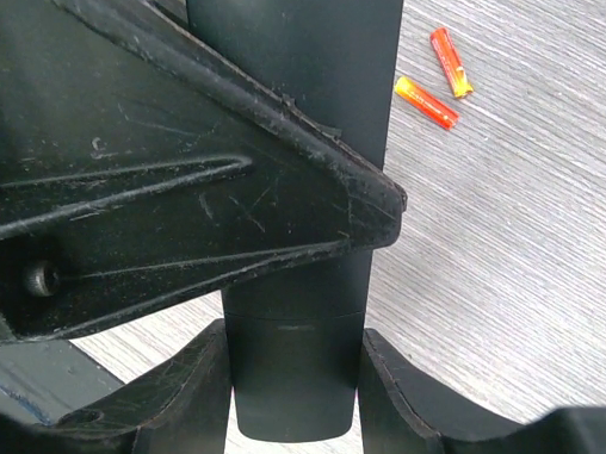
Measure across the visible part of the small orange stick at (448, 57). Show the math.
Real span ≈ 4.3 cm
Edge pixels: (437, 30), (465, 95)
Apparent span = √((465 - 437)² + (95 - 30)²) = 71 px
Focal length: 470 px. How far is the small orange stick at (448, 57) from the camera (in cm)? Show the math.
Distance = focal length × real span / apparent span = 470 × 4.3 / 71 = 28.5 cm
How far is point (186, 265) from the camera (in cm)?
9.5
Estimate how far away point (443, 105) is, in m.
0.28
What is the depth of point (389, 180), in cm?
9.8
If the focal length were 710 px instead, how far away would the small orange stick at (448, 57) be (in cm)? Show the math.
Distance = focal length × real span / apparent span = 710 × 4.3 / 71 = 43.0 cm
